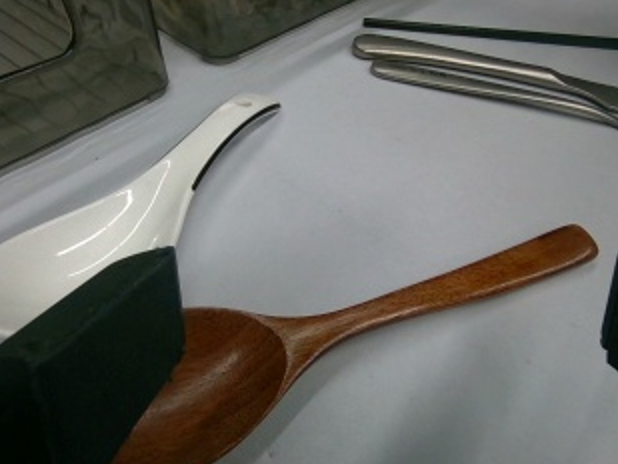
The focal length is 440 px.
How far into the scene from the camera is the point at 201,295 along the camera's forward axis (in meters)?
0.140

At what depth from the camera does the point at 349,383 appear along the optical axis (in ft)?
0.408

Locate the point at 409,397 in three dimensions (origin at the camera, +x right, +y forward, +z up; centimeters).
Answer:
(2.9, 12.2, -4.7)

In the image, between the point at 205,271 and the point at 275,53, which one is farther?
the point at 275,53

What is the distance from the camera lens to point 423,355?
13.0 centimetres

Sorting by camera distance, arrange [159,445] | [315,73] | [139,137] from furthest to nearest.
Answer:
[315,73] > [139,137] > [159,445]

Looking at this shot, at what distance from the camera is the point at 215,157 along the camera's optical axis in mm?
162

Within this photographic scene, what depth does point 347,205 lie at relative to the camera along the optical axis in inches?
6.54

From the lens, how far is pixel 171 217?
0.144m

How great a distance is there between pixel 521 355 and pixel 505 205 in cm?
6.5

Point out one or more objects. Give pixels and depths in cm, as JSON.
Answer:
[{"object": "wooden spoon", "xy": [371, 315], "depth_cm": 12.7}]

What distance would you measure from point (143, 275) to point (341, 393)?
0.230ft

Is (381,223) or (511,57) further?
(511,57)

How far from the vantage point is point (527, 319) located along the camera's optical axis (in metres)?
0.139

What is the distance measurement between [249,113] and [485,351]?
12.5 centimetres

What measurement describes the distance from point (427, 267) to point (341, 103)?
9.5 centimetres

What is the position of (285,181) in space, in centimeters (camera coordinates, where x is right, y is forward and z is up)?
(-0.9, 17.2, 2.0)

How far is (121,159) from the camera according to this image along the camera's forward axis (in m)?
0.175
